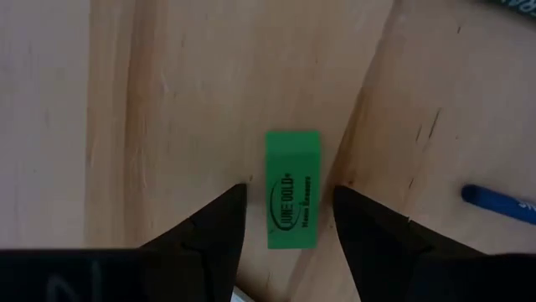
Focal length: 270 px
1. Width of the bright green eraser at column 292, row 189 please. Use inches.
0.8 in
2. Please report the distance between the lens and the blue crayon at column 498, row 205. Use inches.
4.3 in
